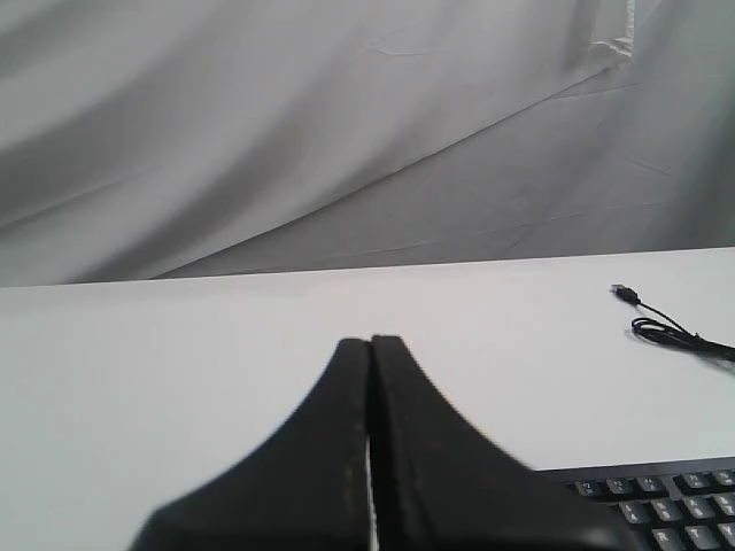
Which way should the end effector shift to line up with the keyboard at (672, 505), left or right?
right
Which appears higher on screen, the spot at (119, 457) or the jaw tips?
the jaw tips
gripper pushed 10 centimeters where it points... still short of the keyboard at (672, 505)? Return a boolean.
false
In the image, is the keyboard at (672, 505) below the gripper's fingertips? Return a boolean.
true
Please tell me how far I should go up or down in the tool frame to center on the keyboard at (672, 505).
down 9.9 centimeters
